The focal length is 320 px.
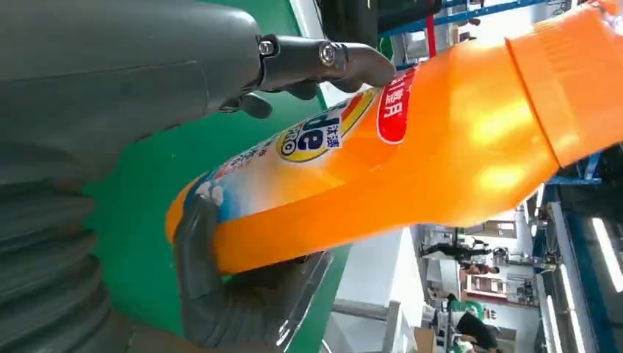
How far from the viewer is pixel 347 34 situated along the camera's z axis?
0.788 meters
